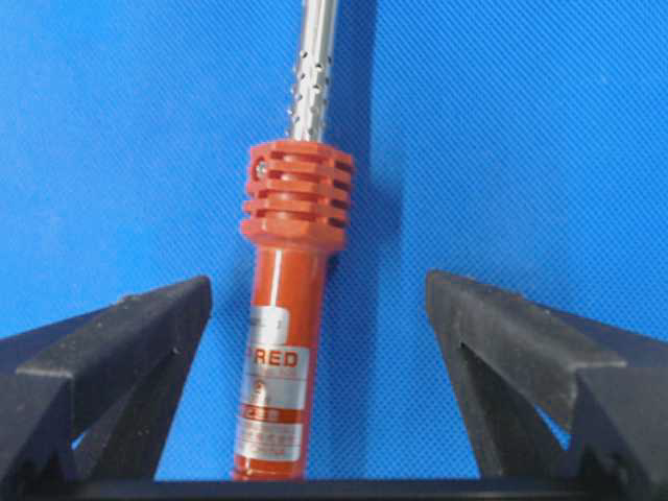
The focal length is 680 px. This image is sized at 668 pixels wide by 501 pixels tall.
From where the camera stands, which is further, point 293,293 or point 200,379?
point 200,379

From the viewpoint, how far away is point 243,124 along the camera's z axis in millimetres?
161

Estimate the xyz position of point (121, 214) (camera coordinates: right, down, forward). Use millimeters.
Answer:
(-51, -11, 165)

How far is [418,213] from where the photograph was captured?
15.3cm

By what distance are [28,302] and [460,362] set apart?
0.348 ft

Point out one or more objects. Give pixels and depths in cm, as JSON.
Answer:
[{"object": "silver shaft", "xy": [314, 73], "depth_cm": 14.2}, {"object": "red-orange handle", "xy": [283, 365], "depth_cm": 13.1}]

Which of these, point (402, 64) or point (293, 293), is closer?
point (293, 293)

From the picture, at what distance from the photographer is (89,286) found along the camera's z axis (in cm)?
16.5

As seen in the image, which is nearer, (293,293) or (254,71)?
(293,293)

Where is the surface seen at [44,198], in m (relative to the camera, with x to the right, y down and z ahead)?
(-0.071, -0.015, 0.169)

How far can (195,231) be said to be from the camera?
16.1 centimetres

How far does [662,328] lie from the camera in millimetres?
142

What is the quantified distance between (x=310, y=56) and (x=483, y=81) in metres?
0.040

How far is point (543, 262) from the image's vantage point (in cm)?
14.7

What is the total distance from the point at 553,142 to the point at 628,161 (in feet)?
0.053

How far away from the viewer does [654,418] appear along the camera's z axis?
0.075 meters

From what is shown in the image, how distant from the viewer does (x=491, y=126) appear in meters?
0.151

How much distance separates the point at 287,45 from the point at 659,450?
12.3cm
